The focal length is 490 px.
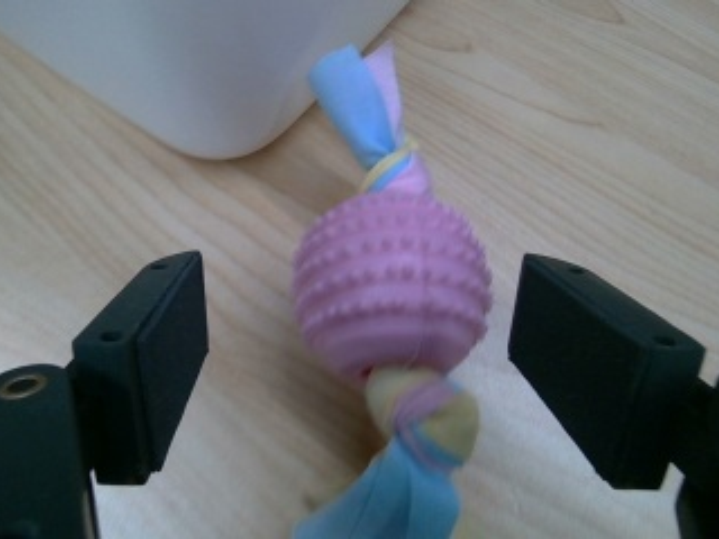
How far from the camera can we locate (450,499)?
0.12 metres

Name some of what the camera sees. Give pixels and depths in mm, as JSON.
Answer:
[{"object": "pink ball toy", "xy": [392, 295], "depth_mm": 116}]

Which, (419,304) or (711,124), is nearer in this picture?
(419,304)

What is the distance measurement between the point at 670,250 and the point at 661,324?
139 mm

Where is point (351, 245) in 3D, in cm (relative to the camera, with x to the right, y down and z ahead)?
(-0.2, -0.6, 12.4)

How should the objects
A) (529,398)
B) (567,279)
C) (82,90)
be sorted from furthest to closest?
(82,90) → (529,398) → (567,279)

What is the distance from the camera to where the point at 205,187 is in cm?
18.2

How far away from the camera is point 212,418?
0.504 ft

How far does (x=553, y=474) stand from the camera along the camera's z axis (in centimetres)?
16.1

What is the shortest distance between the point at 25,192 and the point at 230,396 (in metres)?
0.11

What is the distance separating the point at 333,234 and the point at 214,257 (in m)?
0.06

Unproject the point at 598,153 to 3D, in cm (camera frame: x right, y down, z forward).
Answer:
(9.8, -4.8, 20.9)

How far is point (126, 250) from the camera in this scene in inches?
6.70

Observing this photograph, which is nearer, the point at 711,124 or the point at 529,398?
the point at 529,398

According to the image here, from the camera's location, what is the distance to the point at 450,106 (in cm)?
21.0

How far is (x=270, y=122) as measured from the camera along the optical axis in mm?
169

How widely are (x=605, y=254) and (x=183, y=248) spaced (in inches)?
6.22

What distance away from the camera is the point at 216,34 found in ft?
0.40
